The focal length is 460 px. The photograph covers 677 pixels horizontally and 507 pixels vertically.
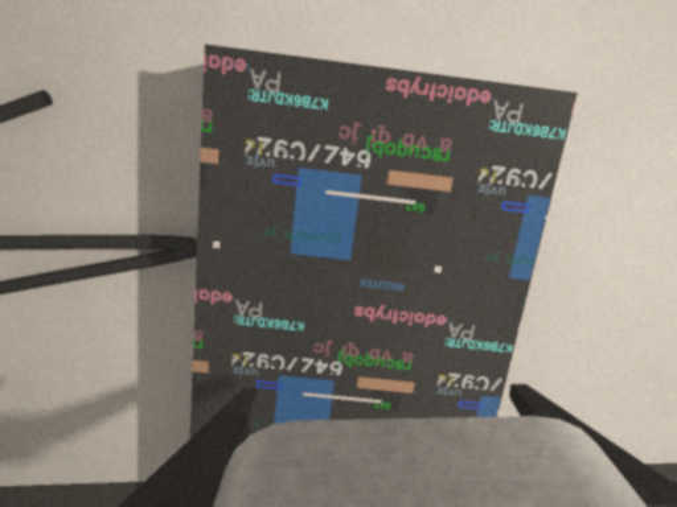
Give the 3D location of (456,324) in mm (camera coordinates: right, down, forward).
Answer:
(49, 29, 190)

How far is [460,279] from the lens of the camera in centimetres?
18.5

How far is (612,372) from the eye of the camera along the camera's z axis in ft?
0.737

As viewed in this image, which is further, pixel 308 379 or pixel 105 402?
pixel 105 402

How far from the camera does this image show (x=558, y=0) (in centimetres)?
17.9

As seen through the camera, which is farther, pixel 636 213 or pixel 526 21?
pixel 636 213

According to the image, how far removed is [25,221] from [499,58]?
21.2 centimetres

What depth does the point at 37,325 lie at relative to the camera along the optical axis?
215mm

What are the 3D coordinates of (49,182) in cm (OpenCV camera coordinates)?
(-12.3, -3.0, 19.7)

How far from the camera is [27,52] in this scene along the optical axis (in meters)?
0.182

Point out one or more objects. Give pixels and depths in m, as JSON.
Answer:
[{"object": "book", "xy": [365, 235], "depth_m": 0.179}]

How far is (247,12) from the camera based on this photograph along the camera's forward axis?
0.179 meters

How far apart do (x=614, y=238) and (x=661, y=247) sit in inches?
0.89

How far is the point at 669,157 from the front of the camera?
196 millimetres

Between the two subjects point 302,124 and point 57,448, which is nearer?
point 302,124

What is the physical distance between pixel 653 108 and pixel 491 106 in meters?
0.079

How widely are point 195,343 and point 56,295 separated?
0.074 m

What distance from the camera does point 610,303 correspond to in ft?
0.704
